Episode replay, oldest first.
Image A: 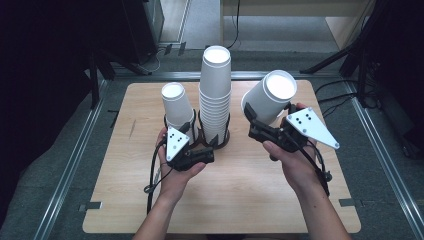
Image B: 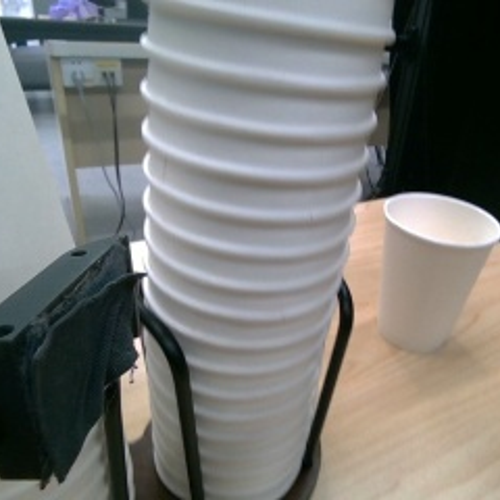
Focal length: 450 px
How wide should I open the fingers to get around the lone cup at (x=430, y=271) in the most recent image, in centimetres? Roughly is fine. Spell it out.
Seven centimetres.

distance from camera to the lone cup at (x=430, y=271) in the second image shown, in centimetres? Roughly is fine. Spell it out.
Thirty-two centimetres.

